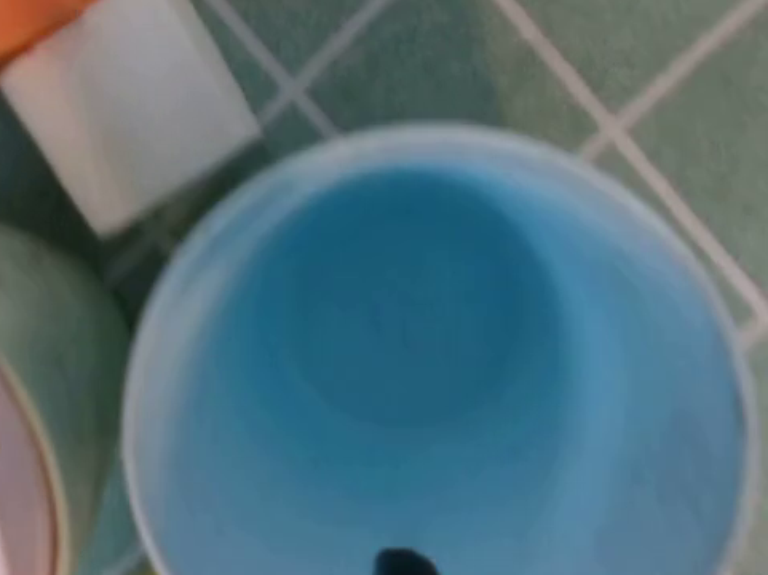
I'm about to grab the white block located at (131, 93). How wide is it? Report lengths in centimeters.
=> 3.6cm
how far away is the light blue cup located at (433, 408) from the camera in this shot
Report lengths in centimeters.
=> 19.7cm
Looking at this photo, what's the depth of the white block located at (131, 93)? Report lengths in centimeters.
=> 16.8cm
